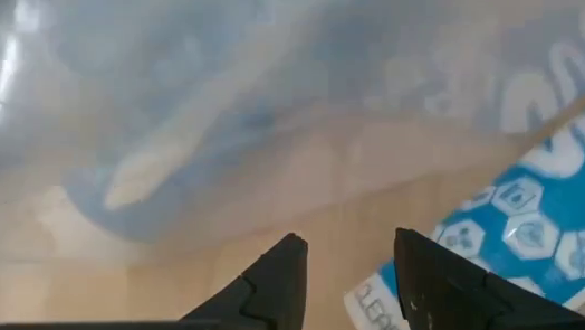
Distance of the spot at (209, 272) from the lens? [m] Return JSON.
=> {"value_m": 0.178}
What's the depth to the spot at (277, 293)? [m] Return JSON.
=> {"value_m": 0.067}
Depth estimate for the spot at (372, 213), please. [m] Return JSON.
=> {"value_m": 0.163}
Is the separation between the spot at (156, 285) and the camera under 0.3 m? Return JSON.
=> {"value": true}
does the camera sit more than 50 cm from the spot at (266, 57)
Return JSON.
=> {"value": false}
